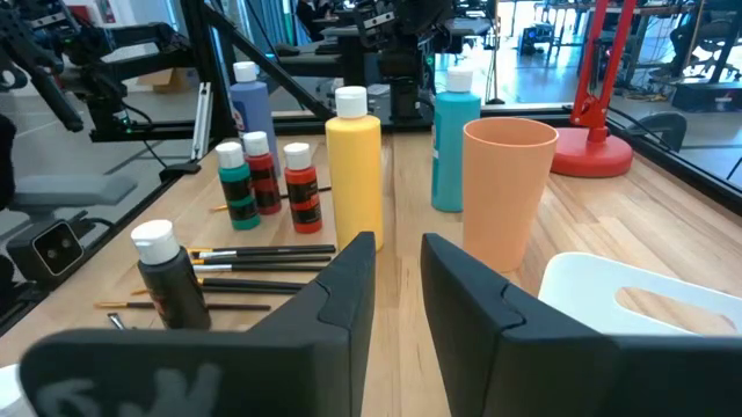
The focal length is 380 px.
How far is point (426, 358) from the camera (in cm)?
27.6
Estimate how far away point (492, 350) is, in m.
0.061
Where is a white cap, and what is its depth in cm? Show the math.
Position in the image: (153, 236)
Edge pixels: (148, 221), (162, 262)
Size in the image = sqrt((162 - 148)**2 + (262 - 221)**2) = 43 px
Real size ~ 3.1 cm
Distance = focal length * real size / size in the image = 380 * 3.1 / 43 = 27.4 cm
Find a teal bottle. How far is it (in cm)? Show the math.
Position in the image: (233, 167)
Edge pixels: (226, 142), (248, 229)
Size in the image = sqrt((248 - 226)**2 + (229 - 142)**2) = 90 px
Real size ~ 10.2 cm
Distance = focal length * real size / size in the image = 380 * 10.2 / 90 = 43.1 cm
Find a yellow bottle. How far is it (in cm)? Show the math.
Position in the image: (354, 127)
Edge pixels: (330, 168), (381, 168)
Size in the image = 381 - 330 = 51 px
Real size ~ 4.7 cm
Distance = focal length * real size / size in the image = 380 * 4.7 / 51 = 35.0 cm
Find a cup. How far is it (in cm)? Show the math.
Position in the image: (524, 152)
Edge pixels: (463, 183), (539, 201)
Size in the image = sqrt((539 - 463)**2 + (201 - 183)**2) = 78 px
Real size ~ 6.4 cm
Distance = focal length * real size / size in the image = 380 * 6.4 / 78 = 31.2 cm
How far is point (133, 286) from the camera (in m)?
0.363
